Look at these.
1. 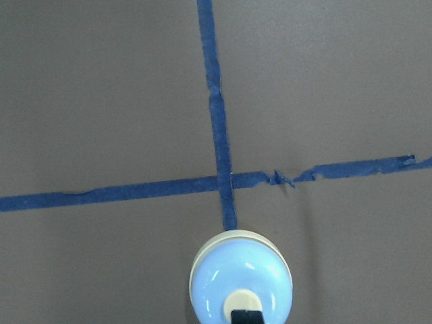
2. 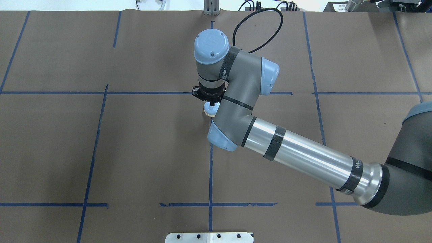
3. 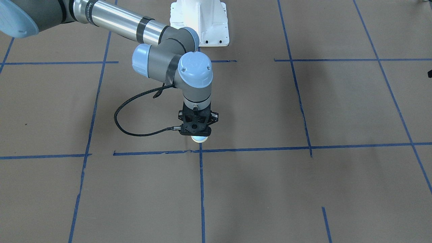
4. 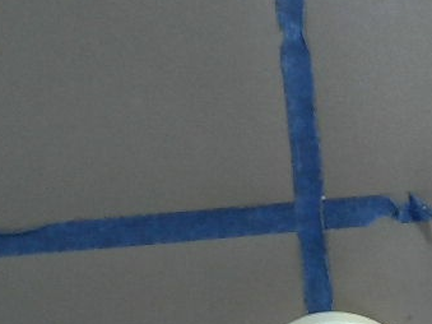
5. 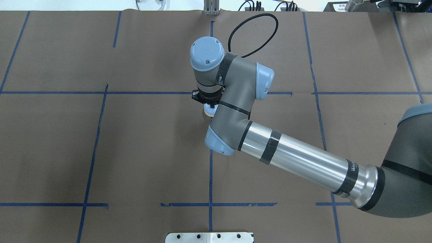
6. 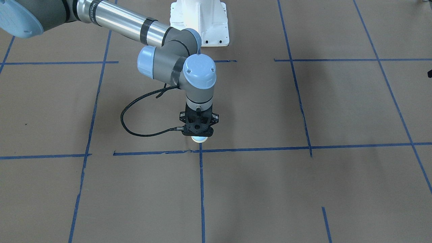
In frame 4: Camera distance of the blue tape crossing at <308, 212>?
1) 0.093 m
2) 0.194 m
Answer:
2
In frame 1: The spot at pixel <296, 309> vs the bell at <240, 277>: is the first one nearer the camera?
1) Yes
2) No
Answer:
2
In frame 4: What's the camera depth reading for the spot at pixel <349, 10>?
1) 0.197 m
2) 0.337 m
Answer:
1
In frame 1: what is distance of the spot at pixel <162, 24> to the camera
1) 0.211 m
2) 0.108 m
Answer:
1
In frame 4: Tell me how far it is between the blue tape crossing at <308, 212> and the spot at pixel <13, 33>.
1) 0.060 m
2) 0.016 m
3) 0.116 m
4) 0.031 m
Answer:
3
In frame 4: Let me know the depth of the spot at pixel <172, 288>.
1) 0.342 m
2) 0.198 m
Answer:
2
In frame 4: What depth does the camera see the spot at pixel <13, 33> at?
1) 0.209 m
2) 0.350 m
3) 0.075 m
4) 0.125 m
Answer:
1
